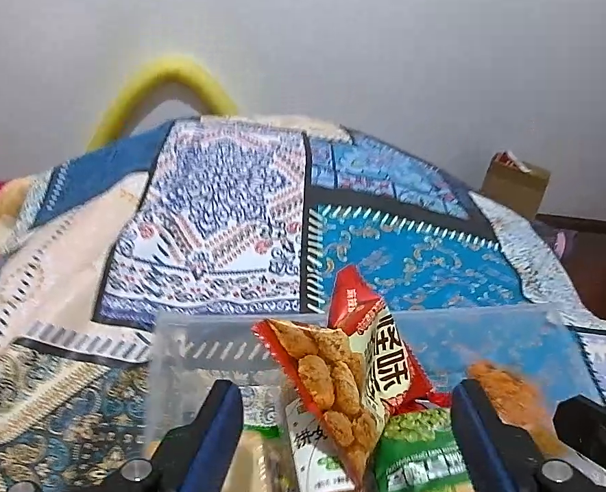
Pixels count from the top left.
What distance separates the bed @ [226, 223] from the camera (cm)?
~38.1 centimetres
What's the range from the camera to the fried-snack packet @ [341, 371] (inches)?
~6.5 inches
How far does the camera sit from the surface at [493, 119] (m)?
~1.317 metres
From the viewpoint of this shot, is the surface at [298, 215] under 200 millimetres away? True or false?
false
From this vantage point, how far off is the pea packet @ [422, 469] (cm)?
~16.1 centimetres
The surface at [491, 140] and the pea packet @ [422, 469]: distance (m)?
~1.437 metres
